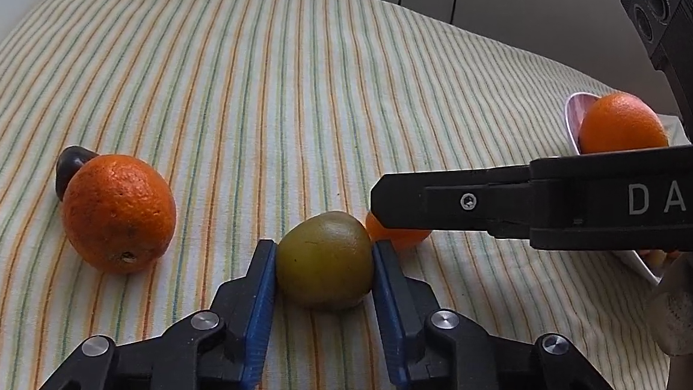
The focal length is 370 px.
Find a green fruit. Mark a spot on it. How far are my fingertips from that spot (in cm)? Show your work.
Where the fingertips would meet: at (324, 251), depth ≈ 13.1 cm
Green fruit: at (323, 259), depth ≈ 10.6 cm
Forward = object depth - fingertip depth = 10.6 - 13.1 = -2.5 cm
Right of the fingertips ≈ 0.0 cm
Down from the fingertips ≈ -0.4 cm
Total distance = sqrt(forward^2 + right^2 + down^2) = sqrt((-2.5)^2 + 0.0^2 + (-0.4)^2) = 2.5 cm
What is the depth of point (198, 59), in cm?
18.9
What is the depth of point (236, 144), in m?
0.160
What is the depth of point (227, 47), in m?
0.202
